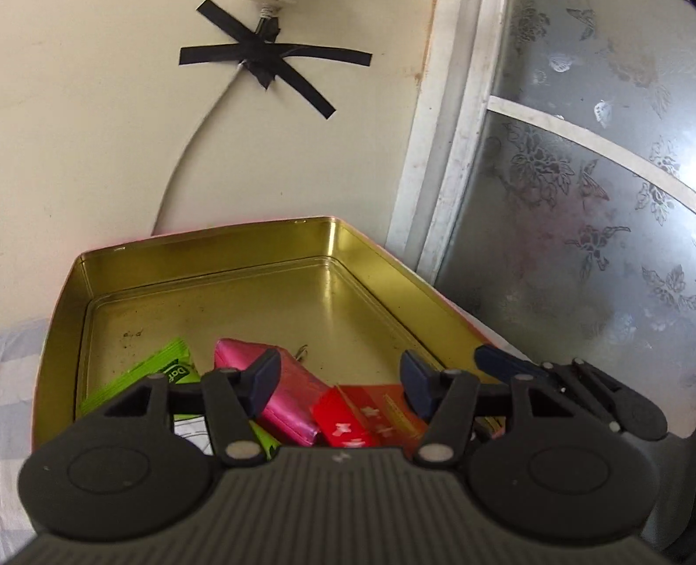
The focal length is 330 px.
Give the depth of the spot at column 283, row 68 relative to the camera.
29.4 centimeters

Give the depth of the spot at column 574, row 291 relative to the camera.
37.3 centimeters

Give the depth of the spot at column 359, row 94 relative to the camera.
37.5 centimeters

Give the depth of the spot at column 212, row 331 relative to the camera.
29.4 centimeters

Give the depth of the spot at column 87, row 131 relative to the camera.
20.7 centimeters

Give the depth of the spot at column 608, row 251 relative to the camera.
32.1 centimeters

